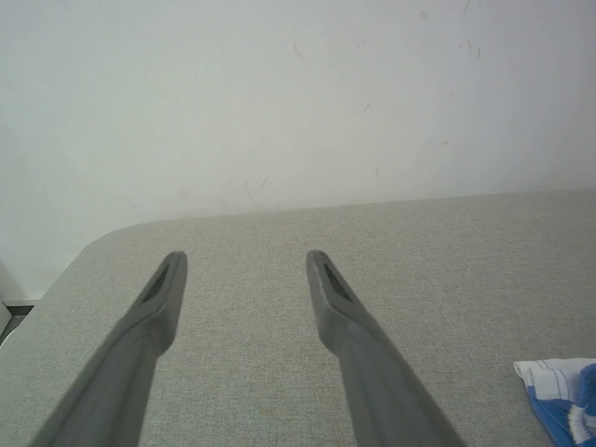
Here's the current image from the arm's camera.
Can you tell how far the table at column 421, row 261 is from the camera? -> 36.7 centimeters.
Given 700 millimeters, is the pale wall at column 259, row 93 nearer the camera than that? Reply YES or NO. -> YES.
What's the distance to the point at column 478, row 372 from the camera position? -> 25.4 centimeters.
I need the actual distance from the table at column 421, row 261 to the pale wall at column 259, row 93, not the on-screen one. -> 38.4 centimeters.
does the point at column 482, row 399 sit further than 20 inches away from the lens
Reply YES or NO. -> NO.
